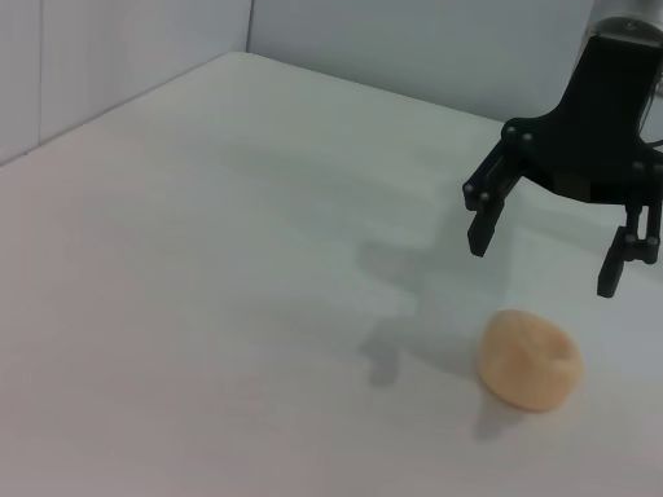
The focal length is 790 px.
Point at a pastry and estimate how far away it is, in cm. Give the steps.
Pixel: (528, 360)
Opposite edges: (481, 336), (575, 388)
Size in the image = √((575 − 481)² + (388 − 336)²) = 107 px
Physical size ≈ 6.2 cm
Depth = focal length × physical size ÷ size in the image = 790 × 6.2 ÷ 107 = 45.8 cm
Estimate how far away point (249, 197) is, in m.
0.61
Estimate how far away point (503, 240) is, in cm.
64.2
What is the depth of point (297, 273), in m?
0.53
